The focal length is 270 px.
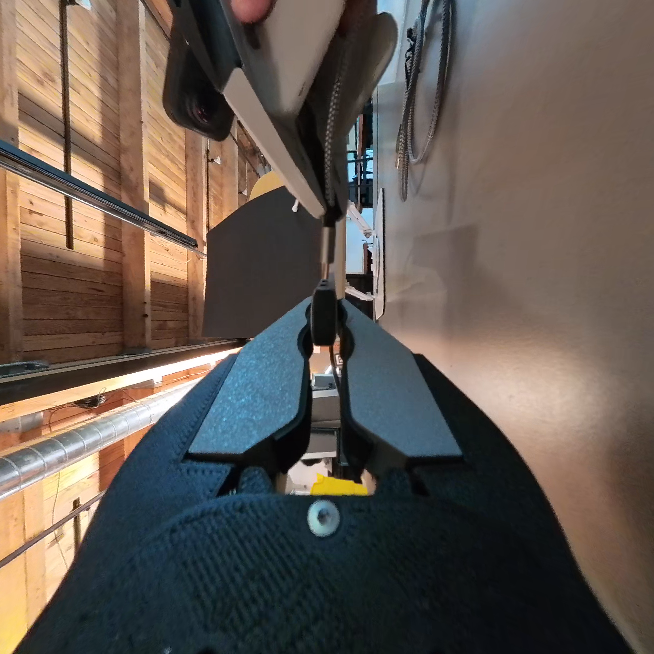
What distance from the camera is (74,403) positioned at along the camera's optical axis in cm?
211.9

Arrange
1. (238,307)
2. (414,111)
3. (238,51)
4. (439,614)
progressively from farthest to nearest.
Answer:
(238,307), (414,111), (238,51), (439,614)

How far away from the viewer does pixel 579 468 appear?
0.06 m

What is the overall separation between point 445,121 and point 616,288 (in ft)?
0.49

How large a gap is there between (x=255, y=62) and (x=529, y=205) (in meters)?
0.12

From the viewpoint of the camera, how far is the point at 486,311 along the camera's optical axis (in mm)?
108

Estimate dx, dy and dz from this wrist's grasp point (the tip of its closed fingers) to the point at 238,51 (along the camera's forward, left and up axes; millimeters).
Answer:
(-45, 34, 93)

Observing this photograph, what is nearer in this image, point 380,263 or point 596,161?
point 596,161

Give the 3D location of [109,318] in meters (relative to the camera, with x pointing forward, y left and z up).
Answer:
(2.983, 2.368, 0.094)

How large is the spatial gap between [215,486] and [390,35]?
0.542 ft

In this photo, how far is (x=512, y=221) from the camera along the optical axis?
8.9 centimetres

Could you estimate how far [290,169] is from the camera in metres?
0.11

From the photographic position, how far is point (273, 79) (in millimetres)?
110

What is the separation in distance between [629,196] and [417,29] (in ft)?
0.82

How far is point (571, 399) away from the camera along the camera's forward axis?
66 millimetres

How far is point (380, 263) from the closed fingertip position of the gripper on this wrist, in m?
0.38

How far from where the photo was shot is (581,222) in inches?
2.46

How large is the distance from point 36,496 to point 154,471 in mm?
2996

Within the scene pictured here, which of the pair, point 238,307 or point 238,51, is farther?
point 238,307

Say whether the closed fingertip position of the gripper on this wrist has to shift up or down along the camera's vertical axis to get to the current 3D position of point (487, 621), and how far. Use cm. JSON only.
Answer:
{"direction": "down", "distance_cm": 5.7}

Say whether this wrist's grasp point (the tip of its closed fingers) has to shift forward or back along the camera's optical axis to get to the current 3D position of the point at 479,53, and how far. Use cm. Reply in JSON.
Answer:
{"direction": "back", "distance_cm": 3.9}

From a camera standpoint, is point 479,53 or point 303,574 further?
point 479,53

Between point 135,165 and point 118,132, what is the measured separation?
42.1 cm

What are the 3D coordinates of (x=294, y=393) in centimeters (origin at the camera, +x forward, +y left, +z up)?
(7.9, 0.9, -1.9)

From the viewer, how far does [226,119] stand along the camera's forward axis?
0.669 ft

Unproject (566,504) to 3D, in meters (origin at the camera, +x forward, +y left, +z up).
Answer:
(0.067, -0.059, -0.044)

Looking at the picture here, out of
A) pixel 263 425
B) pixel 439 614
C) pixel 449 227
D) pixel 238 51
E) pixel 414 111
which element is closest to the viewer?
pixel 439 614
